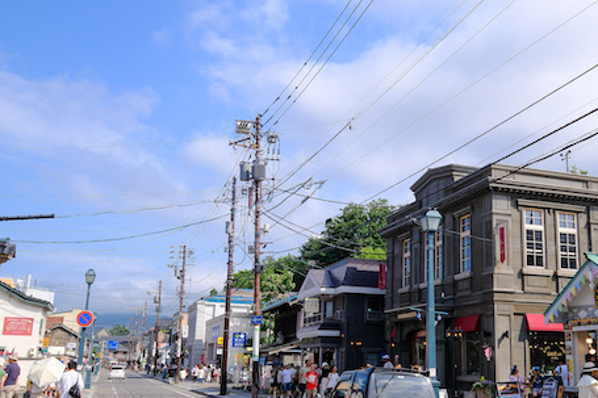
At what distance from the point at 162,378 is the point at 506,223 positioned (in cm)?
6126

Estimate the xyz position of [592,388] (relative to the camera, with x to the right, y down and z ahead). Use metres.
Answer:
(6.03, 3.91, 13.36)

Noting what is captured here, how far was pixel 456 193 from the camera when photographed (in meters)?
29.7

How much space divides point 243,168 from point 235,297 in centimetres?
4830

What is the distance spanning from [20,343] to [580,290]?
28.4 m

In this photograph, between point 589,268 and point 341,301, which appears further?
point 341,301

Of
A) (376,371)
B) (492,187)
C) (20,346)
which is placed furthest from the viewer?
(20,346)

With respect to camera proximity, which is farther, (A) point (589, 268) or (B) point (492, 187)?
(B) point (492, 187)

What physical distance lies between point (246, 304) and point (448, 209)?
46.9m

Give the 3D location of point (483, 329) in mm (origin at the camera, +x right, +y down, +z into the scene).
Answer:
(7455, 5281, 26768)

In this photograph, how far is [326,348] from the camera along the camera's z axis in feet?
133

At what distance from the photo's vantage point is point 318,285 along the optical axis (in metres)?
42.1

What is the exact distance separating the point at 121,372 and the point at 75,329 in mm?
9983

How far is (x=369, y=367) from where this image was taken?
13242mm

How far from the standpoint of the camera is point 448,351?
2967 cm

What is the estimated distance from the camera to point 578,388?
45.4ft

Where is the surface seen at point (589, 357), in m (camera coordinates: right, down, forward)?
(7.10, 3.90, 15.89)

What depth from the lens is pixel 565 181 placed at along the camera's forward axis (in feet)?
93.6

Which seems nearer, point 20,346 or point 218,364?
point 20,346

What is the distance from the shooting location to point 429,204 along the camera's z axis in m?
32.8

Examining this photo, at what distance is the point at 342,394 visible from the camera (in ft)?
44.6

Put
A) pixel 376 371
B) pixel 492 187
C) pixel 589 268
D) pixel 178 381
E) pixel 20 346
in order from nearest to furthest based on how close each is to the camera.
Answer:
pixel 376 371
pixel 589 268
pixel 492 187
pixel 20 346
pixel 178 381

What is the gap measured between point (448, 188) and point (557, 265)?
6024mm
